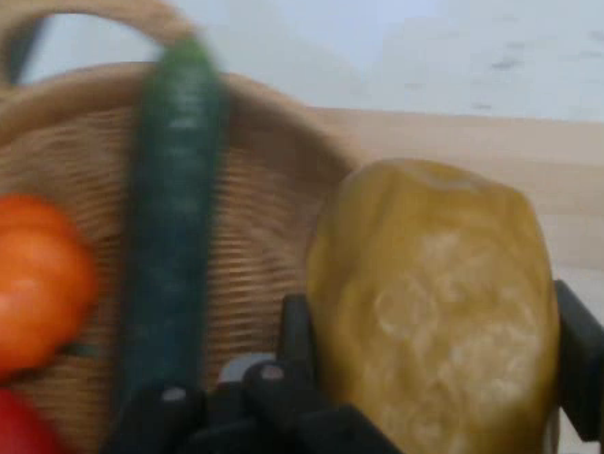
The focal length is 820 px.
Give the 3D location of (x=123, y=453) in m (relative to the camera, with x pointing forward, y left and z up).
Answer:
(0.117, 0.025, -0.032)

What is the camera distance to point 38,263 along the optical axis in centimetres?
33.6

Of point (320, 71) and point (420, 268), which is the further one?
point (320, 71)

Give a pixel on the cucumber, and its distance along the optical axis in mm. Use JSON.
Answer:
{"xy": [170, 235], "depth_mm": 309}

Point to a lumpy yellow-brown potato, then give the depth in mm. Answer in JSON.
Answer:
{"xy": [433, 302], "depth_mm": 155}

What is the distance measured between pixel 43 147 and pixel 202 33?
117 mm

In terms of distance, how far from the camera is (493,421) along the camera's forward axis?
0.15m

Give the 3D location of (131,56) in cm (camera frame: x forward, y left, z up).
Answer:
(44.6, 9.3, 9.3)

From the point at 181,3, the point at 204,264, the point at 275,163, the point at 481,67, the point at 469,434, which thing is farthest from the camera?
the point at 181,3

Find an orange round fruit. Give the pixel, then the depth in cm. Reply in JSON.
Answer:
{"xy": [3, 282], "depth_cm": 33.0}

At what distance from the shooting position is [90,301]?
358mm

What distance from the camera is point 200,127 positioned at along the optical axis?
1.013 ft

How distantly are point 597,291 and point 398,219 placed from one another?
0.715 ft

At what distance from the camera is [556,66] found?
15.61 inches

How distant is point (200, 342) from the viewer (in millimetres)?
322

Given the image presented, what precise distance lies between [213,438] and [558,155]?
0.948 ft

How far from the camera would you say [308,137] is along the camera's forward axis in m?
0.33

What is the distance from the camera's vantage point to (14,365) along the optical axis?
341 mm

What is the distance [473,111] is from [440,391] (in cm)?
26.8
